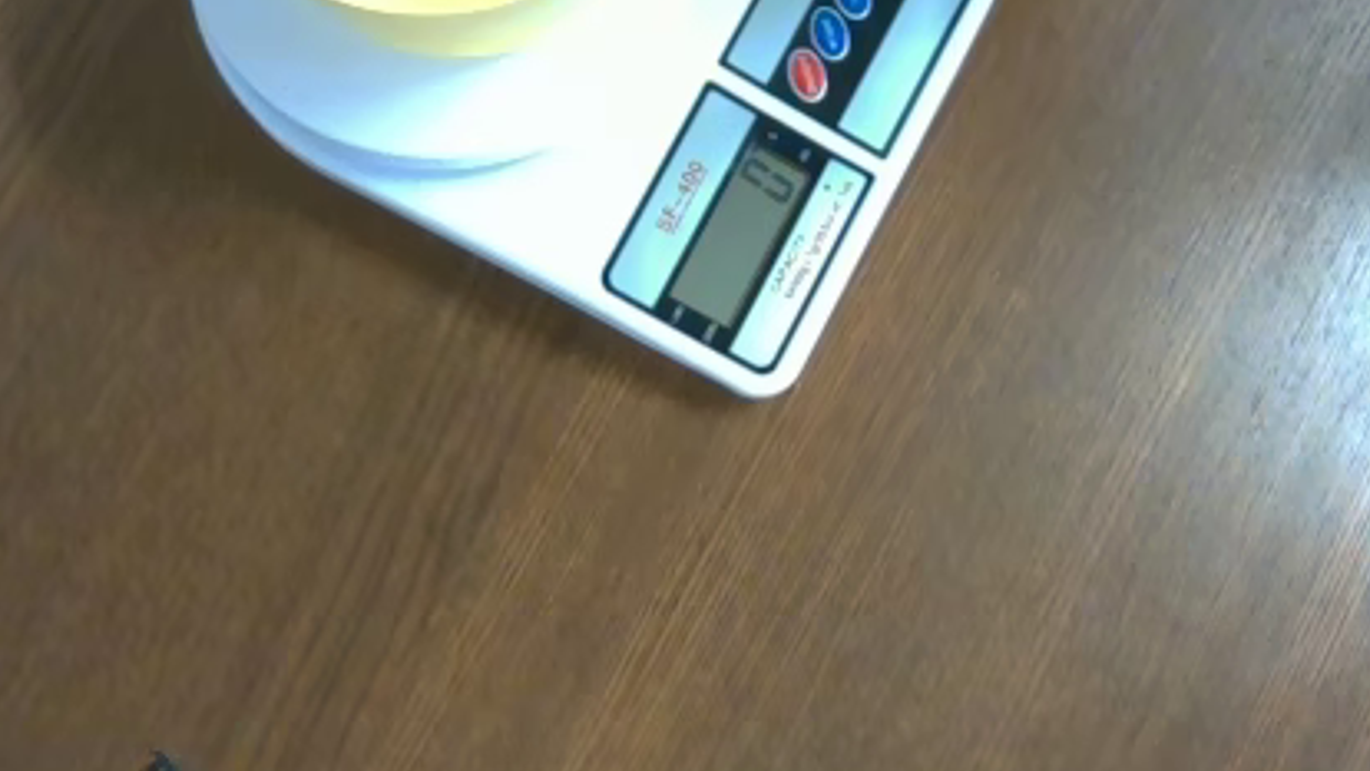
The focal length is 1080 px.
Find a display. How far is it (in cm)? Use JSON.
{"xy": [759, 203], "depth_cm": 30.8}
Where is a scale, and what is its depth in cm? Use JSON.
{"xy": [663, 157], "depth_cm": 30.5}
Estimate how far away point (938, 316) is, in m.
0.325
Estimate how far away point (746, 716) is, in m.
0.311
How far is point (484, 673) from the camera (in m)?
0.311
